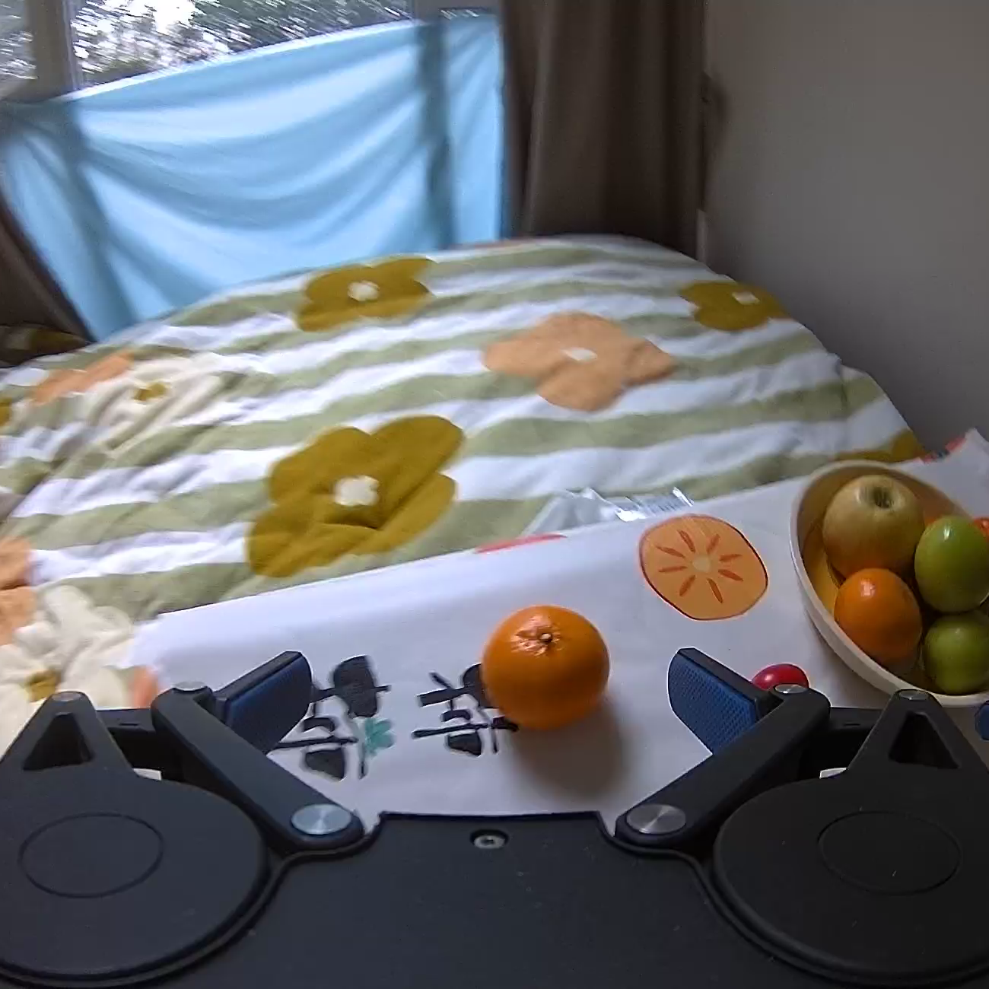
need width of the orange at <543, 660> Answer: 2.4 in
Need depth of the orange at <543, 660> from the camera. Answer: 9.8 in
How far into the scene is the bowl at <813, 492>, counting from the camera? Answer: 13.2 in
